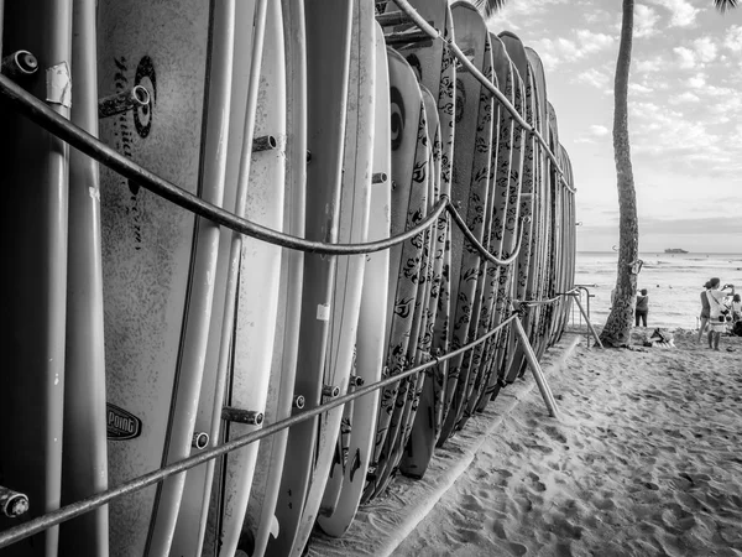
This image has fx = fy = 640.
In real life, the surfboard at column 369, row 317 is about 3.0 m long.
